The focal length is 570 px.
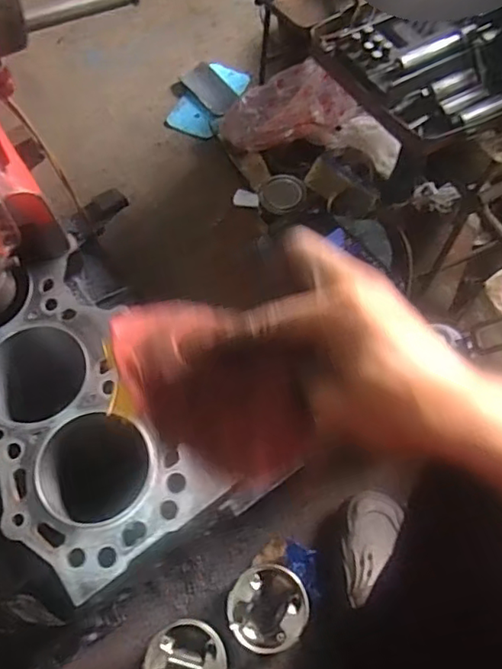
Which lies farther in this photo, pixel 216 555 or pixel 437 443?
pixel 216 555

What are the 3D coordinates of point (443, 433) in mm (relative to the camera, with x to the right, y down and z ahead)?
(90, 46, 268)

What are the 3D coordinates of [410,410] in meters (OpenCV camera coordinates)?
(0.075, 0.035, 0.268)

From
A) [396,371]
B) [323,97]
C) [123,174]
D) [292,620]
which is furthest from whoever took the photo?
[123,174]

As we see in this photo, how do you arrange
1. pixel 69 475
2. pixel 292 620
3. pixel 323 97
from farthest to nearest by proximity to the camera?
pixel 323 97 > pixel 69 475 > pixel 292 620

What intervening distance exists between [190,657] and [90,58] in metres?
1.079

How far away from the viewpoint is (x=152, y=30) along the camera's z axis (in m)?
1.195

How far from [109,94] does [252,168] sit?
0.334m

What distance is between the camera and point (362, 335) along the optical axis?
0.874 feet

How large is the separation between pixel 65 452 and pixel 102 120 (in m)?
0.646

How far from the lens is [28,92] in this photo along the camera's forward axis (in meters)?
1.057

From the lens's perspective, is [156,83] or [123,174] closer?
[123,174]

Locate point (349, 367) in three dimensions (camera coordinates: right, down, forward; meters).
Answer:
(0.047, 0.016, 0.273)

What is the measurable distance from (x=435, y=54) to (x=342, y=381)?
466 millimetres

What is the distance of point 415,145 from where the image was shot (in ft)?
1.899

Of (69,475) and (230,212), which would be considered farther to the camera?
(230,212)

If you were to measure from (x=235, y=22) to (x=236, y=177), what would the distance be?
445 millimetres

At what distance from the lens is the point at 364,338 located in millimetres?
267

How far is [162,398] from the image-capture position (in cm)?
33.1

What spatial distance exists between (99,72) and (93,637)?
3.267 ft

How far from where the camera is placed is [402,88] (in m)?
0.587

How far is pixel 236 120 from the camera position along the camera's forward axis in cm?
95.6

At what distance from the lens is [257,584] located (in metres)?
0.669
